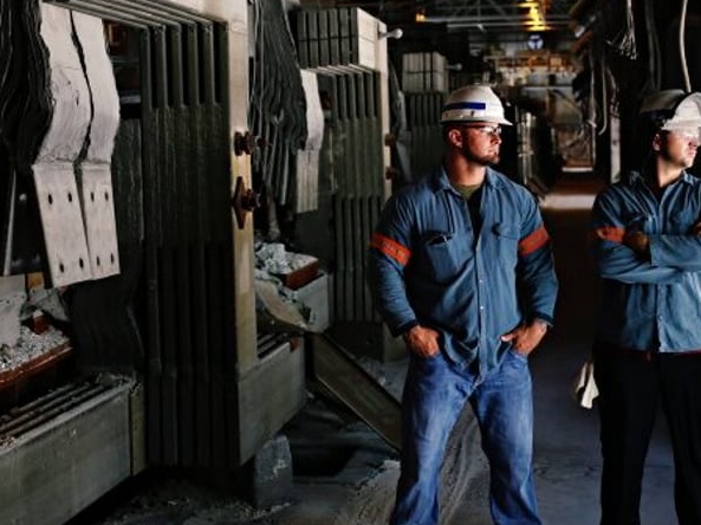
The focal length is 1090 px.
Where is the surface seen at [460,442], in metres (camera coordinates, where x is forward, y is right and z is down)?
(6.31, 0.64, 1.04)

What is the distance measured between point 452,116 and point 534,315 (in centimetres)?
82

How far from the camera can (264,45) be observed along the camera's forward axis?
21.2ft

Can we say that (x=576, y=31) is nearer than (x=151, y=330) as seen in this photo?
No

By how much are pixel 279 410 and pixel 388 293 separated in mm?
1919

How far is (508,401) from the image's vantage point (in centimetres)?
417

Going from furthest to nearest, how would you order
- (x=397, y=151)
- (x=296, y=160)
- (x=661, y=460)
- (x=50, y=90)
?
(x=397, y=151)
(x=296, y=160)
(x=661, y=460)
(x=50, y=90)

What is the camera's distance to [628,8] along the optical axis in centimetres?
602

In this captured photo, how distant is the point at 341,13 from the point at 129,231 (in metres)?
2.92

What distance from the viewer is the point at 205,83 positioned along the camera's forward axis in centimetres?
494

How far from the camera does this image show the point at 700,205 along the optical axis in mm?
3963

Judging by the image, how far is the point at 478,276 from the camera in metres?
4.07

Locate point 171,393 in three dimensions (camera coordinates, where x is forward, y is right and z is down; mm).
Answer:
(5114, -835, 611)

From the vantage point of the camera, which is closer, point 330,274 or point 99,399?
point 99,399

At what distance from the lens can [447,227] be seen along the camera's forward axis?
4096 mm

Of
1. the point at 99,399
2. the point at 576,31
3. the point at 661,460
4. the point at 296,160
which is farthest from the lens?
the point at 576,31

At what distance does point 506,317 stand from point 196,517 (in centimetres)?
202

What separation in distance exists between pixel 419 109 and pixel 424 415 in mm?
8280

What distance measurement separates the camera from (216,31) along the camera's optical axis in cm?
491

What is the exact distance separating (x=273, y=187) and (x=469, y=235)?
122 inches

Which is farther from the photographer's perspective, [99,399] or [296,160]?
[296,160]

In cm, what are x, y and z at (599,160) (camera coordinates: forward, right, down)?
(2495, 574, -235)

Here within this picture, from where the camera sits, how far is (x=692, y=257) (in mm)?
3852
